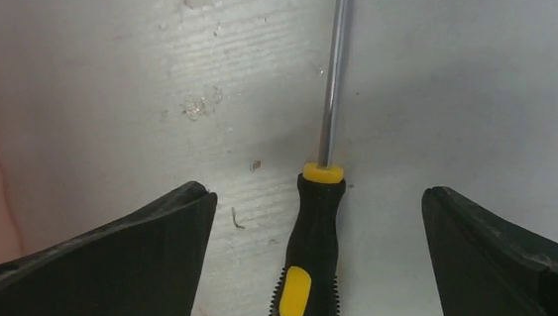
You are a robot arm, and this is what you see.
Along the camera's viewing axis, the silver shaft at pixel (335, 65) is 17.5 centimeters out.
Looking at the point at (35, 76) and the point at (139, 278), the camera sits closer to the point at (139, 278).
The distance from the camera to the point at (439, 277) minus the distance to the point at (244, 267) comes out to -8.2 centimeters.
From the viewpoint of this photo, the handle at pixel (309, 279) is 17.9 centimeters away.
